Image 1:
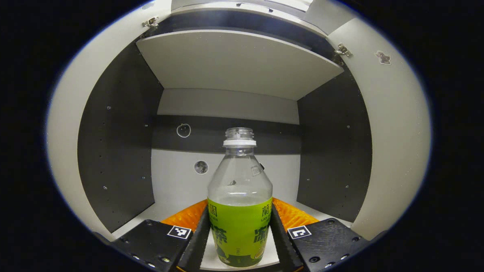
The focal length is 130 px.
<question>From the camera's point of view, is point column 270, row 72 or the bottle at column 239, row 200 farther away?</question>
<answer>Point column 270, row 72</answer>
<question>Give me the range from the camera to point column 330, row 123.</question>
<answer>0.281 meters</answer>
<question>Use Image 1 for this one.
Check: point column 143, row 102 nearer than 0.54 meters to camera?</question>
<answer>Yep</answer>
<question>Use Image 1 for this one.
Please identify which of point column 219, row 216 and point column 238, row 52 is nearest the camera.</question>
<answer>Point column 219, row 216</answer>
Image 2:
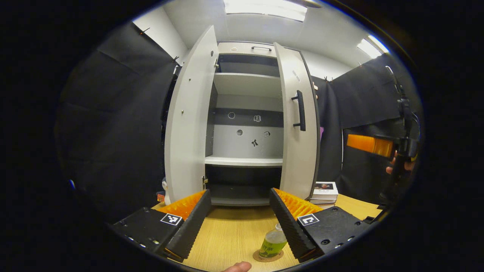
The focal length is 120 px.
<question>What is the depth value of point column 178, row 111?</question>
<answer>0.211 meters</answer>
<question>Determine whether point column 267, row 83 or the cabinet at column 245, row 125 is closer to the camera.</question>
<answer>Point column 267, row 83</answer>
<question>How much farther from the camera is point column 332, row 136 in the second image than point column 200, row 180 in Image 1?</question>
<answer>0.704 meters</answer>
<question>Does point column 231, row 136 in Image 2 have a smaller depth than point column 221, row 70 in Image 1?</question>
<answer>Nope</answer>
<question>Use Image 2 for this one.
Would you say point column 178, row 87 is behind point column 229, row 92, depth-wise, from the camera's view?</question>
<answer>Nope</answer>
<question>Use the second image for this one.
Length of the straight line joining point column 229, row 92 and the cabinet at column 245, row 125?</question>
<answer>0.251 meters</answer>
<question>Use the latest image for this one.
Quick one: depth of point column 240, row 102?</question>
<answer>0.724 meters</answer>
